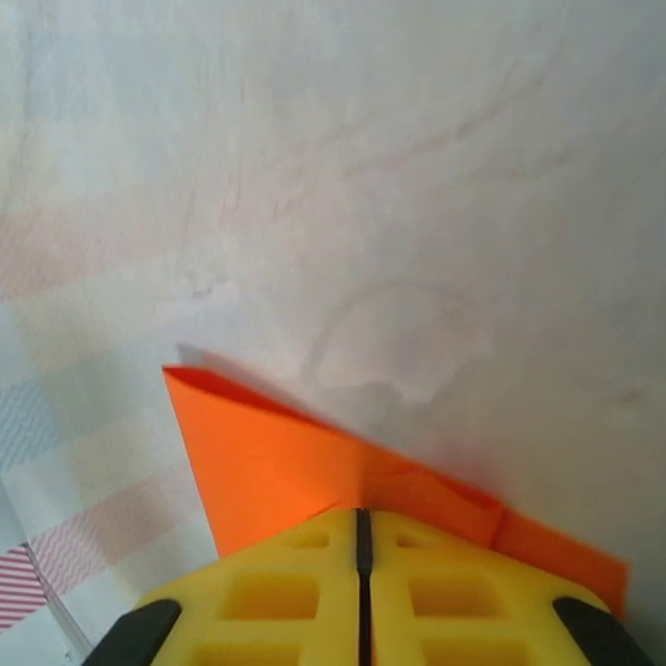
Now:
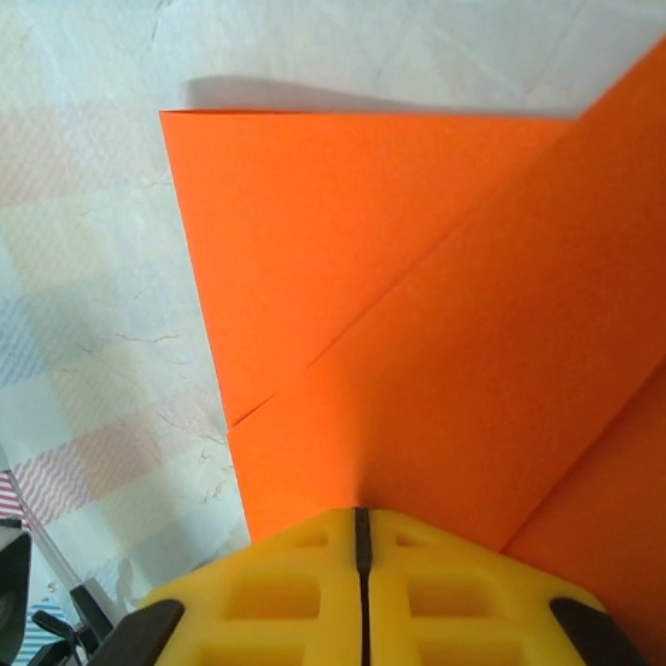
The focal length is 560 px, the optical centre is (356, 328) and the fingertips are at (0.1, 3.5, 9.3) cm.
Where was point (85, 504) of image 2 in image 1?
[99, 572]
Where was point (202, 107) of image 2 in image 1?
[194, 365]
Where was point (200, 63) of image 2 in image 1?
[191, 339]
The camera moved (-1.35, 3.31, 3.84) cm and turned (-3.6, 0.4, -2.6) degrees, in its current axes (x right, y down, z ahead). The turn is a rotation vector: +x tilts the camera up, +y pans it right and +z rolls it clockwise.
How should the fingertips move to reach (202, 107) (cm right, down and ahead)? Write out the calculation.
Same point in image 1: (194, 365)
Lens distortion: small
Without the rotation = (194, 365) rotated by (3.6, -0.4, 2.6) degrees = (189, 322)
Shift in y = 322 - 107 = 215 px
Pixels from centre = 322 - 328 = -6 px
Depth = (focal length · move down - pixels from centre · move ahead) / shift = (560 · 3.31 - (-6) · 3.84) / 215 = (1853.6 - (-23.04)) / 215 = 1876.64 / 215 = 8.7 cm
Right of the camera = (x - centre x) · depth / focal length = (202 - 356) · 8.7 / 560 = -2.4 cm
Down from the camera = (y - centre y) · depth / focal length = (107 - 328) · 8.7 / 560 = -3.4 cm
Offset = (right, down, depth) - fingertips = (-2.4, -3.4, 8.7) - (0.1, 3.5, 9.3) = (-2.5, -6.9, -0.6) cm
Would the fingertips close on that exact spot? no
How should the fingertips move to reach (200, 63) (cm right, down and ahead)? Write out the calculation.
Same point in image 1: (191, 339)
Lens distortion: small
Without the rotation = (191, 339) rotated by (3.6, -0.4, 2.6) degrees = (187, 296)
Shift in y = 296 - 63 = 233 px
Pixels from centre = 296 - 328 = -32 px
Depth = (focal length · move down - pixels from centre · move ahead) / shift = (560 · 3.31 - (-32) · 3.84) / 233 = (1853.6 - (-122.88)) / 233 = 1976.48 / 233 = 8.5 cm
Right of the camera = (x - centre x) · depth / focal length = (200 - 356) · 8.5 / 560 = -2.4 cm
Down from the camera = (y - centre y) · depth / focal length = (63 - 328) · 8.5 / 560 = -4.0 cm
Offset = (right, down, depth) - fingertips = (-2.4, -4.0, 8.5) - (0.1, 3.5, 9.3) = (-2.5, -7.5, -0.8) cm
Would the fingertips close on that exact spot? no
